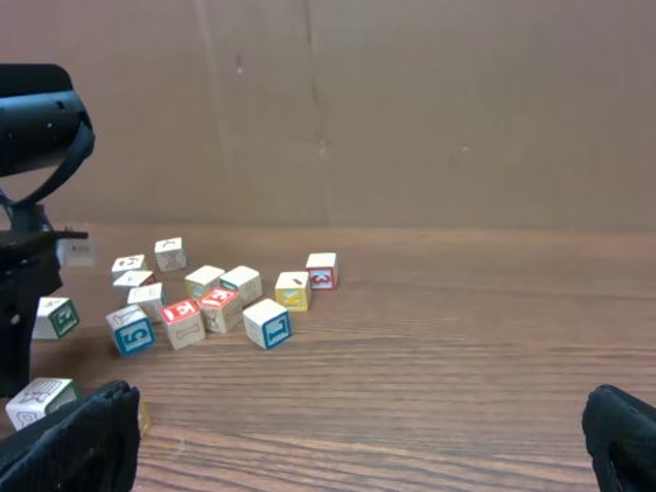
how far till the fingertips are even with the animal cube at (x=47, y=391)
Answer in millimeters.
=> about 175 millimeters
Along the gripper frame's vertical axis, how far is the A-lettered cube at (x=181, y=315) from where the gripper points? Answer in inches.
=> down 6.1 inches
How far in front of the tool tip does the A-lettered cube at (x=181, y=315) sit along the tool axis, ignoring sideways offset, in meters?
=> about 0.268 meters
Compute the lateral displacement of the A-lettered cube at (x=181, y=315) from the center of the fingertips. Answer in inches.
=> left 7.0 inches
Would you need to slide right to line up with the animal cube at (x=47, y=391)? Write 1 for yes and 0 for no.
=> 0
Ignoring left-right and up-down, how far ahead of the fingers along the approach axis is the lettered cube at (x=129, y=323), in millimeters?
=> about 261 millimeters
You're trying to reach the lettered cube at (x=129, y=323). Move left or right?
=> left
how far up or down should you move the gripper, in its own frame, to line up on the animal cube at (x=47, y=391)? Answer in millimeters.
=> down 161 millimeters
